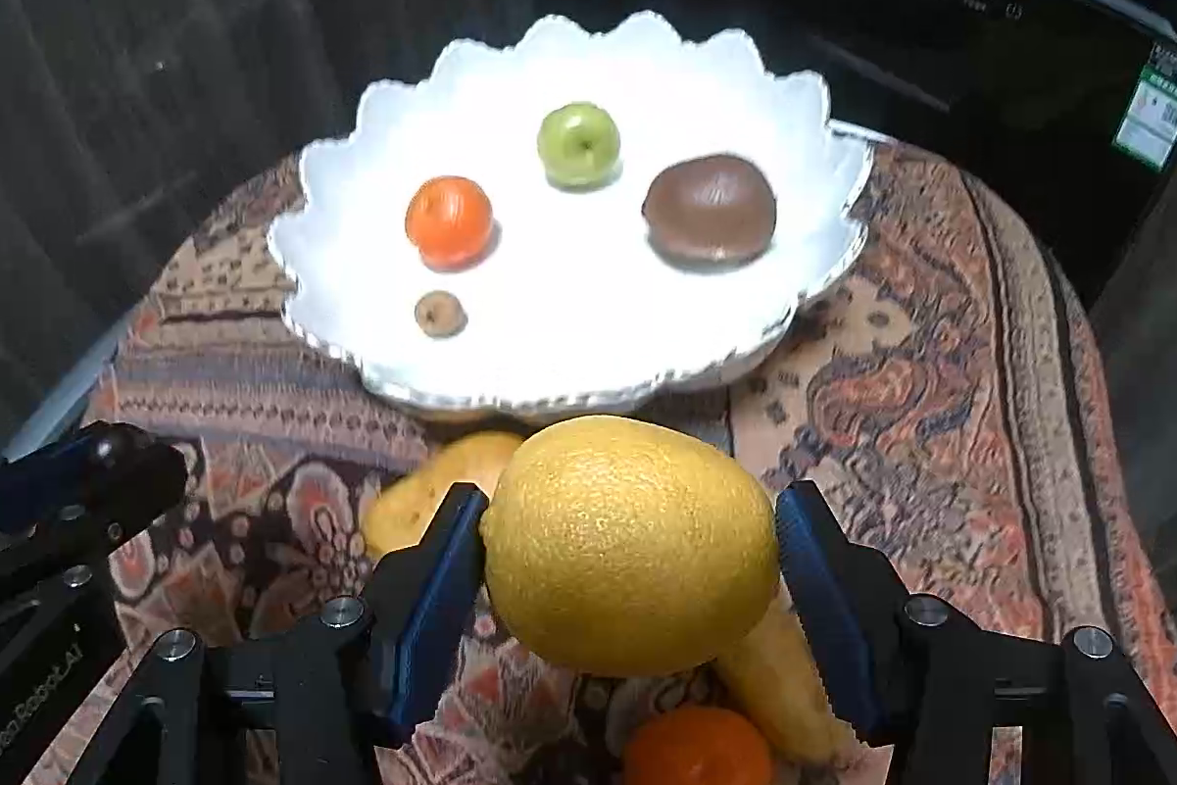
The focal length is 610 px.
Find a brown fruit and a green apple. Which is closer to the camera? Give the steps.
Brown fruit: pixel (708, 206), depth: about 26.8 cm
Green apple: pixel (577, 144), depth: about 31.6 cm
Comparison: 26.8 < 31.6
Closer to the camera: brown fruit
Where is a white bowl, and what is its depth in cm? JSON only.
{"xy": [350, 169], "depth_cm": 30.1}
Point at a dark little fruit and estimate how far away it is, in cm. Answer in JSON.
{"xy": [564, 776], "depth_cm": 16.6}
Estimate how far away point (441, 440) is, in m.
0.26
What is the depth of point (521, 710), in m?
0.18
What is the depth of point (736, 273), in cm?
29.0
